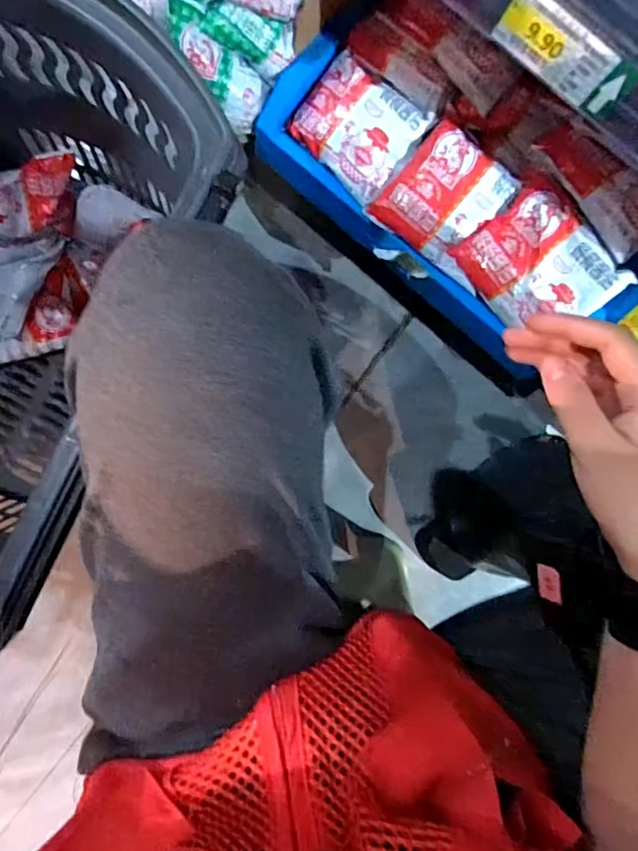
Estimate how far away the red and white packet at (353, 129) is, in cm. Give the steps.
Endpoints: (308, 95), (403, 165)
Physical size ≈ 12.0 cm
Size in pixels = √((403 − 308)² + (165 − 95)²) = 118 px
Focal length ≈ 540 px
Depth = focal length × physical size / size in pixels = 540 × 12.0 / 118 = 54.9 cm
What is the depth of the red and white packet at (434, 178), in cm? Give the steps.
Endpoints: (482, 150), (405, 242)
Physical size ≈ 11.8 cm
Size in pixels = √((482 − 405)² + (242 − 150)²) = 120 px
Depth = focal length × physical size / size in pixels = 540 × 11.8 / 120 = 53.1 cm
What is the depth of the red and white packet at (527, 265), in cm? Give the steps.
Endpoints: (499, 214), (588, 315)
Physical size ≈ 13.2 cm
Size in pixels = √((588 − 499)² + (315 − 214)²) = 135 px
Depth = focal length × physical size / size in pixels = 540 × 13.2 / 135 = 52.8 cm
